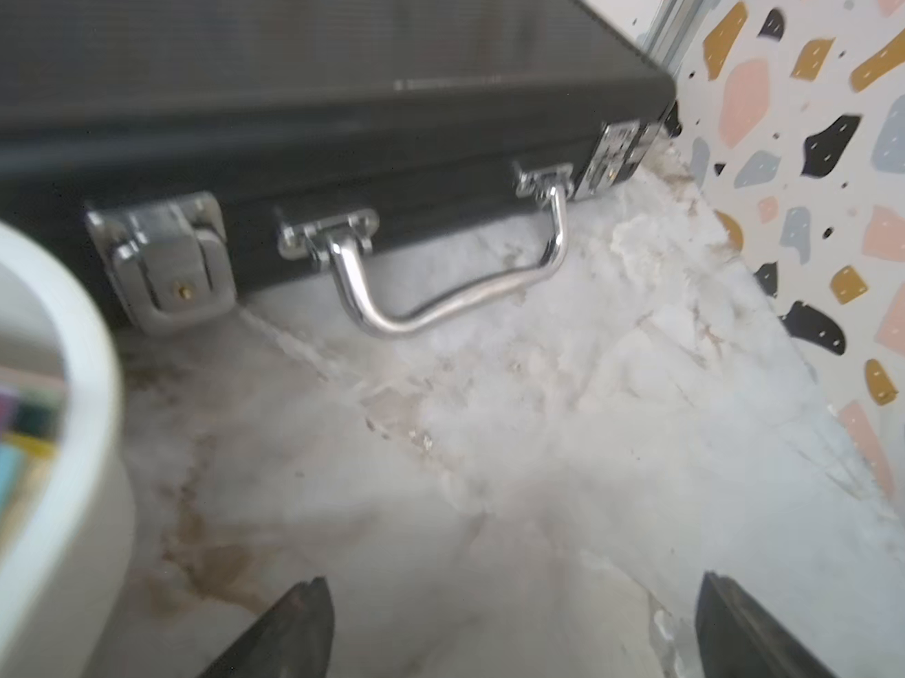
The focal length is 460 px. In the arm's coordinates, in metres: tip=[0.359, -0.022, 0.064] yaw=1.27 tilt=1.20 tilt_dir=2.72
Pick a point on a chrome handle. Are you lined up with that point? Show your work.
Chrome handle: at (467, 301)
Where the gripper would land if it went straight down: (465, 647)
Gap right in the picture ≈ -0.012 m
Gap up in the picture ≈ 0.113 m
Picture right, in the arm's axes = (cos(yaw), sin(yaw)) = (cos(1.27), sin(1.27)) = (0.296, 0.955)
Picture up, in the arm's axes = (-sin(yaw), cos(yaw)) = (-0.955, 0.296)
Move = gap right × picture right + gap up × picture up = -0.012 × (0.296, 0.955) + 0.113 × (-0.955, 0.296) = (-0.111, 0.022) m
Goal = tip + move = (0.359, -0.022) + (-0.111, 0.022) = (0.248, 0.000) m
Distance to move = √((-0.111)² + 0.022²) = 0.113 m
Lined up (within 0.02 m)? 0.113 ≥ 0.02, so no
